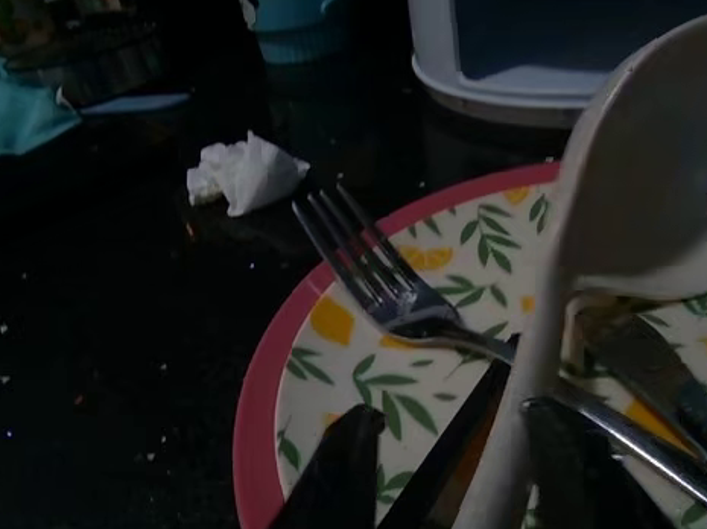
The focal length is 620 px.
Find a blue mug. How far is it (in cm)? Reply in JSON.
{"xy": [300, 26], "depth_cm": 47.9}
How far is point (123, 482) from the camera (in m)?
0.179
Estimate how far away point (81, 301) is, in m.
0.265
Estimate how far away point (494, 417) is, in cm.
14.1
